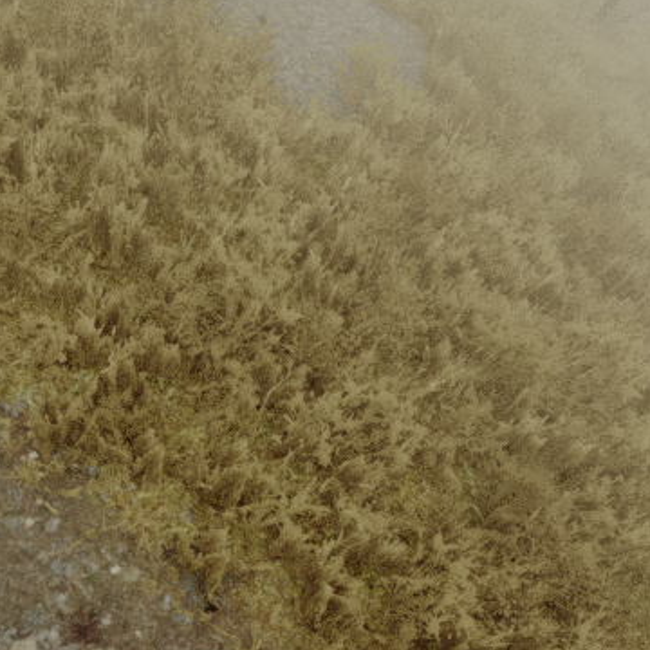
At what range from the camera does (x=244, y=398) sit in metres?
3.08

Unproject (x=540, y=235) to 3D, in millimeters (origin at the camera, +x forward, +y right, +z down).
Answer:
(5570, 1845, -716)

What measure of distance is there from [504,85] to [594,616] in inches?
223

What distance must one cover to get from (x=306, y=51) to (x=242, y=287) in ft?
13.3

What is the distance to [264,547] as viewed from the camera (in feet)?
9.84

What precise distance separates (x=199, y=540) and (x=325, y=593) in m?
0.69

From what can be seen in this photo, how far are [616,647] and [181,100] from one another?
14.8ft

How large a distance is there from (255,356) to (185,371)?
1.44 feet

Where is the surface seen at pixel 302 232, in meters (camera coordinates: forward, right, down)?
(4.29, -0.19, -0.62)

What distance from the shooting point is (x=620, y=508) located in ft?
13.7

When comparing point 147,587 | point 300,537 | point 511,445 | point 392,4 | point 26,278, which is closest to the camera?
point 147,587

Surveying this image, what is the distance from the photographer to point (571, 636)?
3108 mm

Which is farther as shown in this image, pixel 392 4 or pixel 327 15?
pixel 392 4

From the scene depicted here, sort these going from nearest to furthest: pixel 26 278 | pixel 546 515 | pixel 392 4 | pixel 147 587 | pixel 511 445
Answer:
pixel 147 587 → pixel 26 278 → pixel 546 515 → pixel 511 445 → pixel 392 4

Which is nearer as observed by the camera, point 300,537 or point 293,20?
point 300,537

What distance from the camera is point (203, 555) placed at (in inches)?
110

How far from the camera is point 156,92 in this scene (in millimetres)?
4387

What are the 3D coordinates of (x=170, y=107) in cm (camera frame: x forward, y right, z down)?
(458, -120, -160)

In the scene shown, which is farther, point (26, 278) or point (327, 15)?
point (327, 15)

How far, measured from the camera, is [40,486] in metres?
2.64

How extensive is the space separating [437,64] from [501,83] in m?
0.73

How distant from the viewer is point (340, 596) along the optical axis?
278 cm

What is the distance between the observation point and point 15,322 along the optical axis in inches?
123
